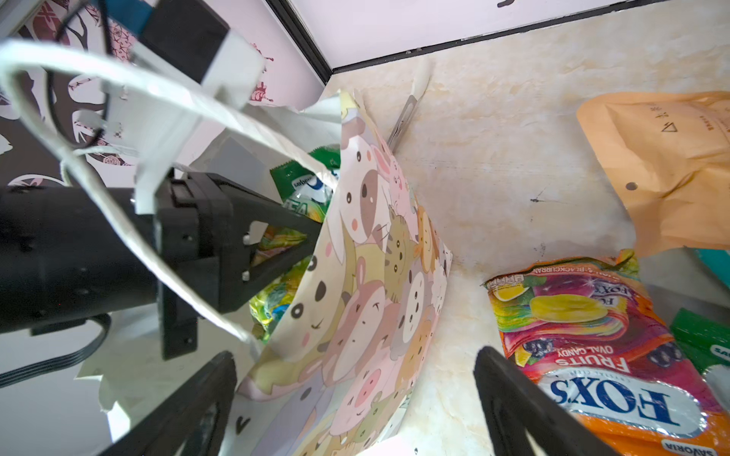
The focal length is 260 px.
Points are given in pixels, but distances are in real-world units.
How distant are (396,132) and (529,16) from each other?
0.959ft

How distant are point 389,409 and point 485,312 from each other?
0.146 metres

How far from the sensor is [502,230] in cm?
31.4

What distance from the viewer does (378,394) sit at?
0.191 m

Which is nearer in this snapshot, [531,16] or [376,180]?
[376,180]

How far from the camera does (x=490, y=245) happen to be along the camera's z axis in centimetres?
31.4

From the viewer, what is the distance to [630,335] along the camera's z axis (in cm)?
19.3

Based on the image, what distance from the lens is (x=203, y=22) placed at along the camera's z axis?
0.109m

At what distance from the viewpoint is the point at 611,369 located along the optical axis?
0.193m

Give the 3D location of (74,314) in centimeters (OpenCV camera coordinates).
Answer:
(-12.0, 4.0, 10.9)

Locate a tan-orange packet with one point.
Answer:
(671,165)

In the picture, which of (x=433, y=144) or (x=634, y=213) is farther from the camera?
(x=433, y=144)

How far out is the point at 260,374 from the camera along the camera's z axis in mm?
91

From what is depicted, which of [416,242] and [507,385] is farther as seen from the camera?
[416,242]

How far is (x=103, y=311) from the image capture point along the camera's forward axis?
0.116 m

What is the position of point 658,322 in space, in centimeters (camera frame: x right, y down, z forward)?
(23.5, 7.7, 19.7)

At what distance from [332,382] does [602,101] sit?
1.061 feet

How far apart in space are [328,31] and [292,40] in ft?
0.339
